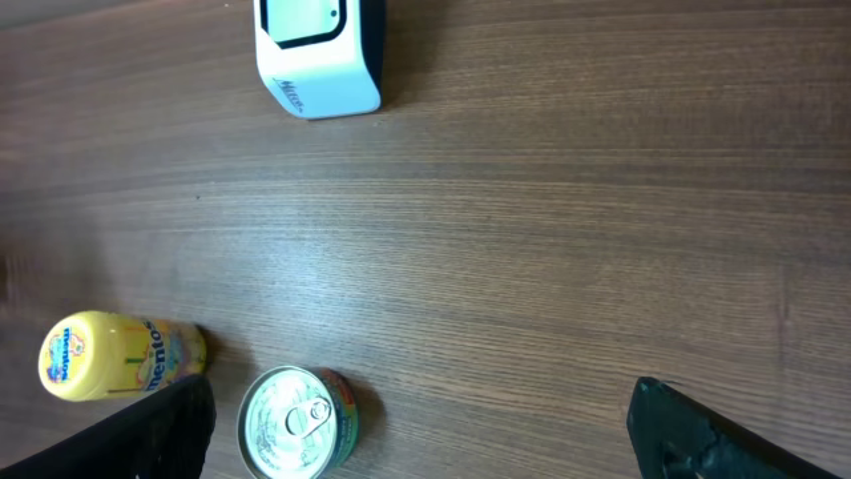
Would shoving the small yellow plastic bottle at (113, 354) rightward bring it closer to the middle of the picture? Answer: Yes
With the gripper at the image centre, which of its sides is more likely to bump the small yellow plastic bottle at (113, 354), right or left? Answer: Left
